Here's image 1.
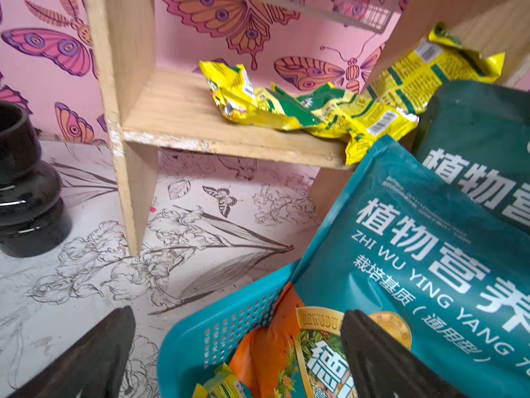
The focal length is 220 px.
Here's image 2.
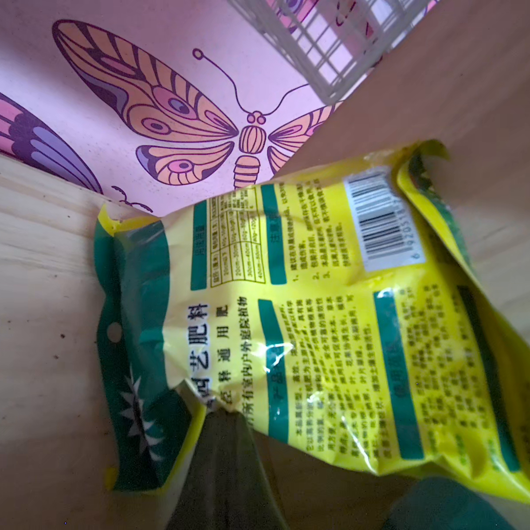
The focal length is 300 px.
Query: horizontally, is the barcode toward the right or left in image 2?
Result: Right
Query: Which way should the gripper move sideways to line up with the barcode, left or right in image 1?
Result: Right
